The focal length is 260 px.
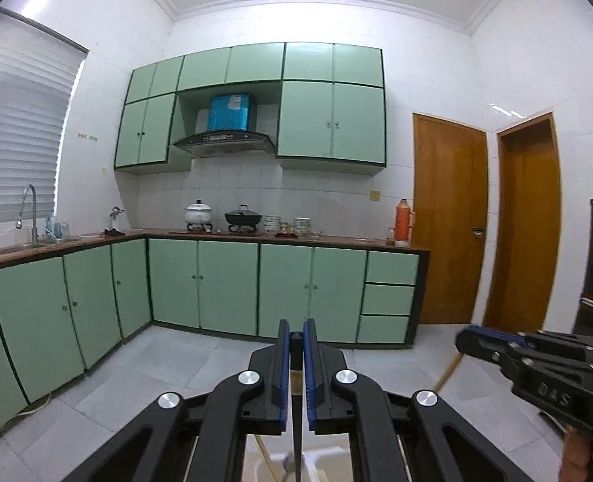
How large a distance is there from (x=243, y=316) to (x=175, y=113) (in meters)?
1.767

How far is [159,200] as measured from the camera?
2326 mm

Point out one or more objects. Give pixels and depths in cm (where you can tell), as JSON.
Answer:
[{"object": "black chopstick", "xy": [297, 429]}, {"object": "wooden chopstick", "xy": [270, 465], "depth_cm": 24.9}]

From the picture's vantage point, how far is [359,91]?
1.670 metres

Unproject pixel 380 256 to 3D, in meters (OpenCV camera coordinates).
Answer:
(0.565, 0.098, 1.683)

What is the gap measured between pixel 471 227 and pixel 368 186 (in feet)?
3.732

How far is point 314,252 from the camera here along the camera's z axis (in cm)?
171.9

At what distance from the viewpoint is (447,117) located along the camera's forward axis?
2032mm

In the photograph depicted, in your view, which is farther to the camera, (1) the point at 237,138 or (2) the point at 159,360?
(1) the point at 237,138

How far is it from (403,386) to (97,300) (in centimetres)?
195.1

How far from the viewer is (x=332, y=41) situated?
6.678ft

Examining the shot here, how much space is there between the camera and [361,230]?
2.211 metres

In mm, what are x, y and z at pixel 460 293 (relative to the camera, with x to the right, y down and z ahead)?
(1651, 502, 2194)

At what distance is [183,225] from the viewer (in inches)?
91.53

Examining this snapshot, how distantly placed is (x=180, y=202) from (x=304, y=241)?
1.367 meters

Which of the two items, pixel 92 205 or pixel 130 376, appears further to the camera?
pixel 92 205

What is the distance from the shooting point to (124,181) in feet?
6.784

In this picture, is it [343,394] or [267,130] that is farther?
[267,130]
